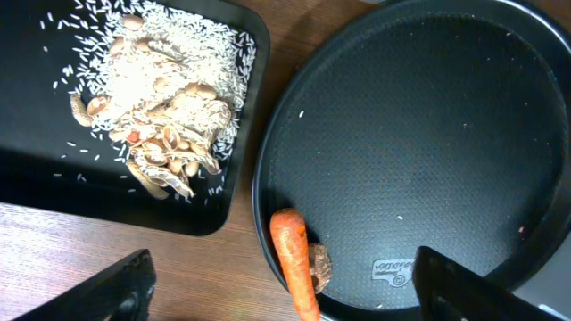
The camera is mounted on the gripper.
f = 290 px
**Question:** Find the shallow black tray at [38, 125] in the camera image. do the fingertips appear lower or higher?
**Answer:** The fingertips are lower in the camera image.

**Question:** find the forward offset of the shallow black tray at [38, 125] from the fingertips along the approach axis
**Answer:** 16.2 cm ahead.

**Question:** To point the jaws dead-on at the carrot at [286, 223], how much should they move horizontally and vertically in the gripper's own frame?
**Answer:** Move 0.1 cm to the right and 9.5 cm down.

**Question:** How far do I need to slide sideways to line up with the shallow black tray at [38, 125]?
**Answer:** Something like 21.1 cm to the left.

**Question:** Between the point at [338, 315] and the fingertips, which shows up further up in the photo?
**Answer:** The fingertips are further up in the photo.

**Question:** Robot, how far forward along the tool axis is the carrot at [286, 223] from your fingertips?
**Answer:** 14.2 cm forward.

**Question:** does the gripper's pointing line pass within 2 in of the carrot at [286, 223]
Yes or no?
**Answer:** No

